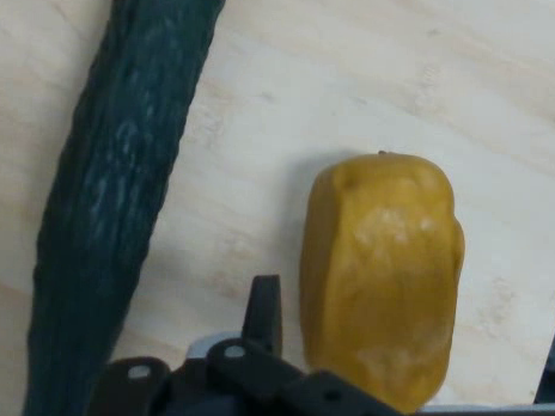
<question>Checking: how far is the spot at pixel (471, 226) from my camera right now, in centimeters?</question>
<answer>28.6 cm</answer>
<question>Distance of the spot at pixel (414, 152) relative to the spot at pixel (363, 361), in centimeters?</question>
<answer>9.4 cm</answer>
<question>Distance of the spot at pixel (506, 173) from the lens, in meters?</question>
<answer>0.292 m</answer>
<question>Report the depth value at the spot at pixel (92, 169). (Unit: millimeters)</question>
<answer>231 mm</answer>
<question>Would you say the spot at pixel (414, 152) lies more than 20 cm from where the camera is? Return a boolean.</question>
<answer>True</answer>
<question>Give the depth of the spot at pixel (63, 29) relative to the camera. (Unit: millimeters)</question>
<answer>267 mm</answer>
